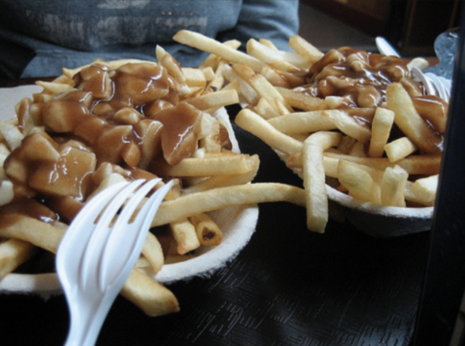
Q1. Find the distance between pixel (x=74, y=118) and the camera.
[A] 0.376 metres
[B] 0.176 metres
A1. A

Q2. what depth is the french fry @ (x=227, y=199) at
[A] 0.654 metres
[B] 0.192 metres
[C] 0.354 metres
[D] 0.104 metres
A2. C

Q3. How much distance separates the camera from the white plastic fork @ (x=415, y=72)?
[A] 0.342 metres
[B] 0.485 metres
A3. B

Q4. Checking: how far is pixel (x=66, y=136) from my camera right now?
[A] 1.244 metres
[B] 0.379 metres
[C] 0.687 metres
[D] 0.209 metres
A4. B

Q5. Find the depth of pixel (x=105, y=82).
[A] 1.611 metres
[B] 0.802 metres
[C] 0.199 metres
[D] 0.399 metres
A5. D

Q6. What's the camera depth reading for pixel (x=124, y=127)?
[A] 0.746 metres
[B] 0.371 metres
A6. B

